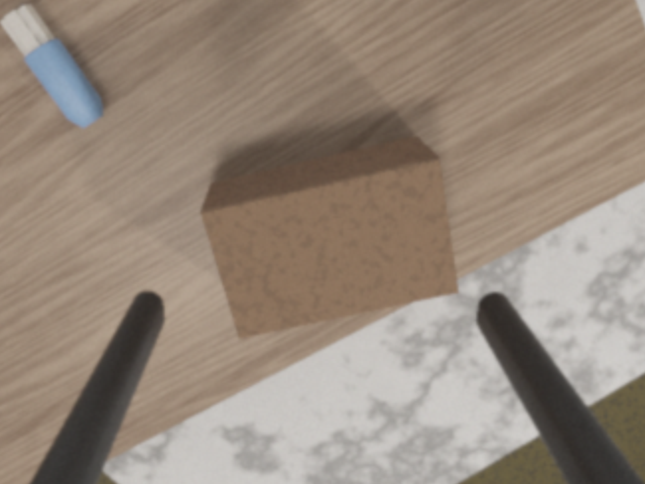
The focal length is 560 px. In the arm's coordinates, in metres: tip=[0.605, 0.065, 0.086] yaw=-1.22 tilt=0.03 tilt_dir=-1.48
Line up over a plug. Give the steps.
Plug: pixel (54, 66)
Where the gripper would land: (306, 210)
Error right in the image ≈ -0.095 m
Error up in the image ≈ 0.050 m
Image right, in the arm's axes = (cos(yaw), sin(yaw)) = (cos(-1.22), sin(-1.22)) = (0.344, -0.939)
Image up, in the arm's axes = (-sin(yaw), cos(yaw)) = (0.939, 0.344)
Move = error right * image right + error up * image up = -0.095 * (0.344, -0.939) + 0.050 * (0.939, 0.344) = (0.014, 0.106) m
Target = tip + move = (0.605, 0.065) + (0.014, 0.106) = (0.619, 0.171) m
Length of the move = sqrt(0.014^2 + 0.106^2) = 0.107 m
Lined up before moving (within 0.02 m)? 0.107 >= 0.02, so no
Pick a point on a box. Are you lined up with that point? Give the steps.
Box: pixel (332, 237)
Where the gripper would land: (306, 210)
Error right in the image ≈ 0.011 m
Error up in the image ≈ -0.011 m
Image right, in the arm's axes = (cos(yaw), sin(yaw)) = (cos(-1.22), sin(-1.22)) = (0.344, -0.939)
Image up, in the arm's axes = (-sin(yaw), cos(yaw)) = (0.939, 0.344)
Move = error right * image right + error up * image up = 0.011 * (0.344, -0.939) + (-0.011) * (0.939, 0.344) = (-0.007, -0.014) m
Target = tip + move = (0.605, 0.065) + (-0.007, -0.014) = (0.598, 0.051) m
Length of the move = sqrt((-0.007)^2 + (-0.014)^2) = 0.016 m
Lined up (within 0.02 m)? 0.016 < 0.02, so yes
